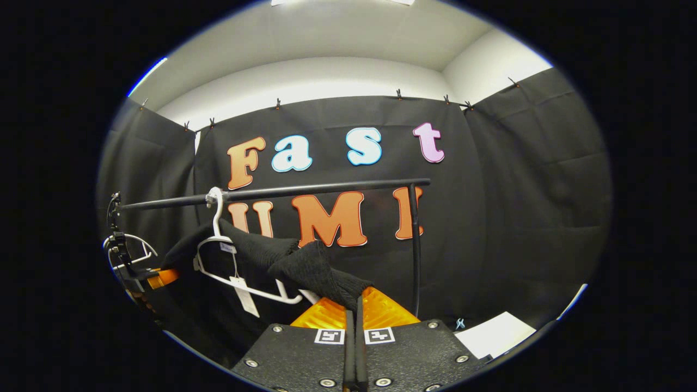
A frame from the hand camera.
Tell me how far into the scene the spot at pixel <335, 98> sits, measured from the camera. I need it in cm. Just the number. Answer: 106.4
how about the spot at pixel <455, 306>, is it farther than 200 cm from the camera Answer: no
Along the viewing direction, how far away is the spot at pixel <315, 178>, in cm? Just the number. Answer: 96.9
If I'm looking through this camera, how far away is the spot at pixel <457, 149>, in cm? Just the number. Answer: 101.6
From this vantage point, how far off is the spot at pixel <478, 287>, in cm? Just the number. Answer: 88.0
the depth at the spot at pixel <436, 128>, in cm? Just the number. Answer: 104.4
